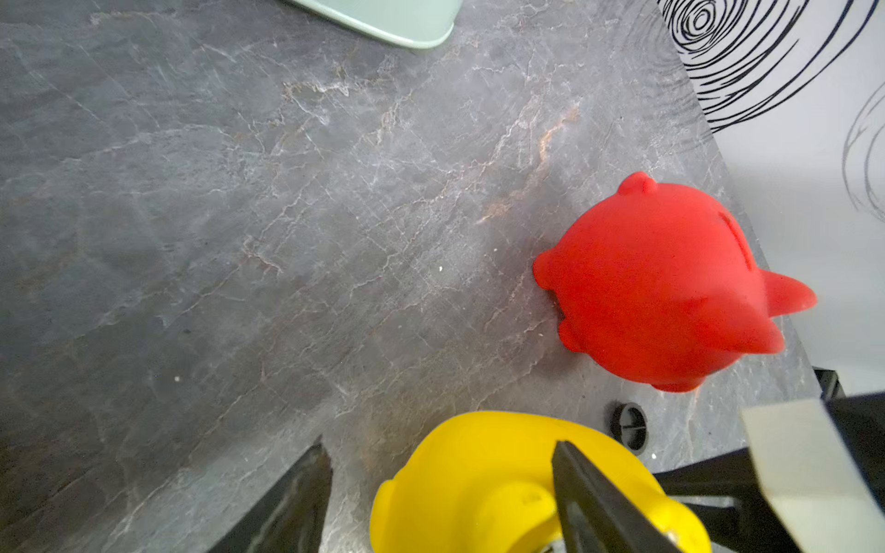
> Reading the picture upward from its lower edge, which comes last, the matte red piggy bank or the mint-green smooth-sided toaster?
the mint-green smooth-sided toaster
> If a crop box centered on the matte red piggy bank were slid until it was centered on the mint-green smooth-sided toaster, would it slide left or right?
left
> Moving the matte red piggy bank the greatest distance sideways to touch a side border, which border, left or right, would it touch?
left
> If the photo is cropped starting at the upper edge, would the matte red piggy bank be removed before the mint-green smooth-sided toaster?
no
